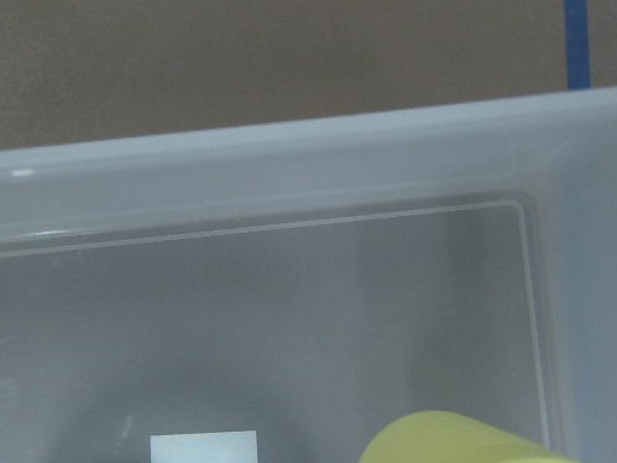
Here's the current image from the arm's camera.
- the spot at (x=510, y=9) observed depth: 24.9 cm
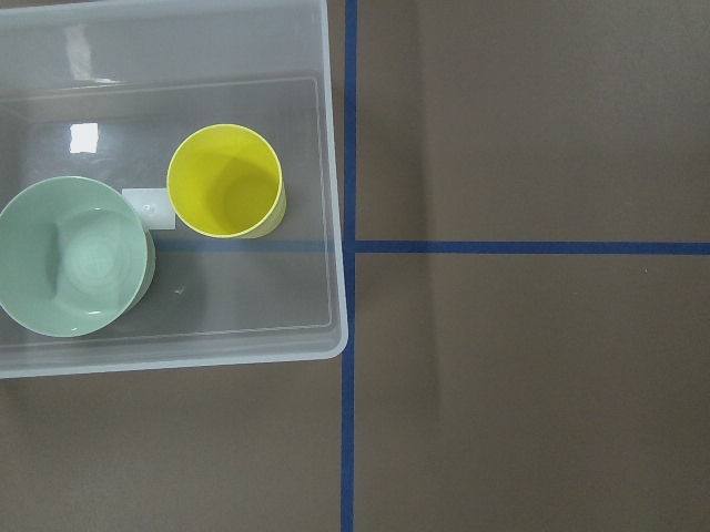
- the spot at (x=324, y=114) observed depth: 43.2 cm
